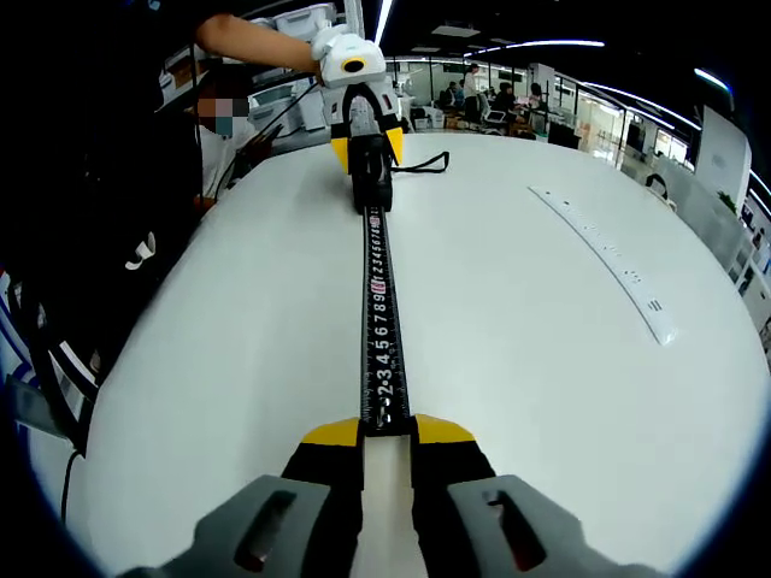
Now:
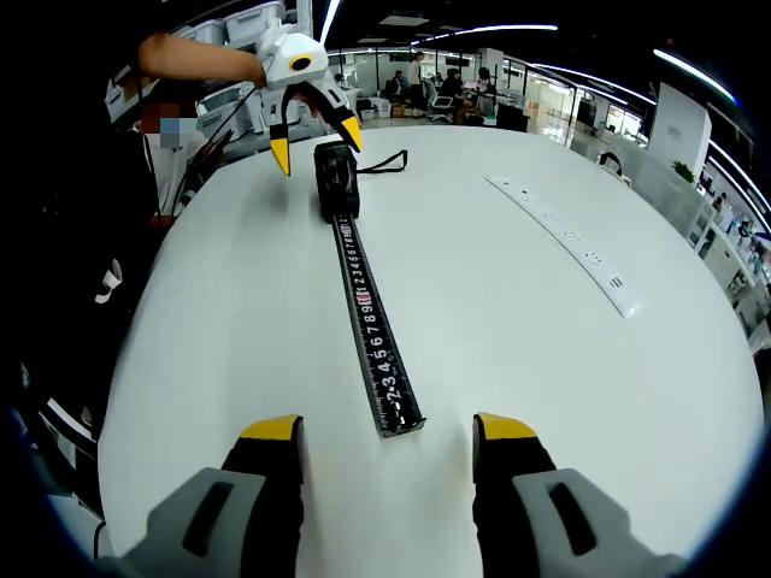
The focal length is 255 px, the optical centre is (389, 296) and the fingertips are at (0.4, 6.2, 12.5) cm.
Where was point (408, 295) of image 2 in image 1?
[431, 293]
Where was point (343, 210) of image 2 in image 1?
[375, 202]
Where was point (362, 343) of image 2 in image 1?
[365, 330]
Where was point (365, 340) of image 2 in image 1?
[369, 327]
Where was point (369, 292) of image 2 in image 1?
[385, 281]
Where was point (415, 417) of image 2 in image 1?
[402, 417]
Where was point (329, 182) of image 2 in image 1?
[362, 172]
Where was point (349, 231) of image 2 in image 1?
[378, 223]
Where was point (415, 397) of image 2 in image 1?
[407, 396]
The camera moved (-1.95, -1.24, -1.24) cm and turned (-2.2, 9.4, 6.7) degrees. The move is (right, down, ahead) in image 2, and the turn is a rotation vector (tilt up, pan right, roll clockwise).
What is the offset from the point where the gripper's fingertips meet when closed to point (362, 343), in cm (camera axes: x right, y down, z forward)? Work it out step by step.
In image 1: (365, 330)
Lens distortion: small
Without the rotation = (365, 330) rotated by (2.2, -9.4, -6.7) degrees = (326, 326)
Parallax in x = 326 - 362 = -36 px
Pixels from centre = 326 - 389 = -63 px
Depth = (focal length * move right - pixels from centre * move ahead) / parallax = (255 * (-1.95) - (-63) * (-1.24)) / (-36) = (-497.25 - 78.12) / (-36) = -575.37 / (-36) = 16.0 cm
Right of the camera = (x - centre x) * depth / focal length = (362 - 389) * 16.0 / 255 = -1.7 cm
Down from the camera = (y - centre y) * depth / focal length = (343 - 296) * 16.0 / 255 = 2.9 cm
Offset = (right, down, depth) - fingertips = (-1.7, 2.9, 16.0) - (0.4, 6.2, 12.5) = (-2.1, -3.3, 3.5) cm
If I closed now, would that point be between the fingertips? no
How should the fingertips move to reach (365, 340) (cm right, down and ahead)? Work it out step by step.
In image 1: (369, 327)
Lens distortion: small
Without the rotation = (369, 327) rotated by (2.2, -9.4, -6.7) degrees = (330, 322)
Parallax in x = 330 - 365 = -35 px
Pixels from centre = 330 - 389 = -59 px
Depth = (focal length * move right - pixels from centre * move ahead) / parallax = (255 * (-1.95) - (-59) * (-1.24)) / (-35) = (-497.25 - 73.16) / (-35) = -570.41 / (-35) = 16.3 cm
Right of the camera = (x - centre x) * depth / focal length = (365 - 389) * 16.3 / 255 = -1.5 cm
Down from the camera = (y - centre y) * depth / focal length = (340 - 296) * 16.3 / 255 = 2.8 cm
Offset = (right, down, depth) - fingertips = (-1.5, 2.8, 16.3) - (0.4, 6.2, 12.5) = (-1.9, -3.4, 3.8) cm
If I closed now, would that point be between the fingertips? no
